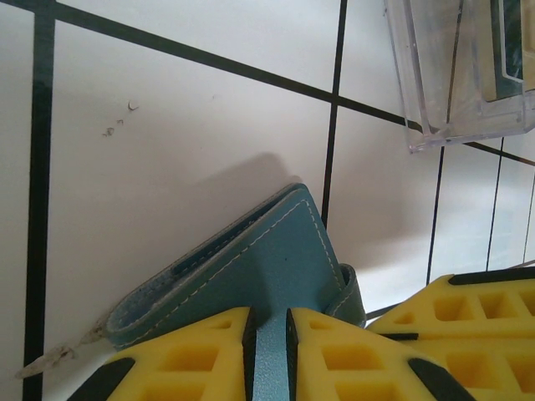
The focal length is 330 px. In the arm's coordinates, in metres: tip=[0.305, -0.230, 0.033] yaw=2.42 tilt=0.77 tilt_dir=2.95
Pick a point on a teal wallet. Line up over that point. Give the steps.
Teal wallet: pixel (272, 262)
Spot straight below the gripper: (261, 317)
Offset right in the image ≈ 0.005 m
Offset up in the image ≈ 0.016 m
Image right, in the arm's axes = (cos(yaw), sin(yaw)) = (cos(2.42), sin(2.42)) = (-0.751, 0.661)
Image up, in the arm's axes = (-sin(yaw), cos(yaw)) = (-0.661, -0.751)
Move = offset right * image right + offset up * image up = 0.005 * (-0.751, 0.661) + 0.016 * (-0.661, -0.751) = (-0.014, -0.009) m
New position = tip + move = (0.305, -0.230) + (-0.014, -0.009) = (0.291, -0.239) m
Length of the move = sqrt((-0.014)^2 + (-0.009)^2) = 0.017 m
Lined up to begin with (within 0.02 m)? 0.017 < 0.02, so yes
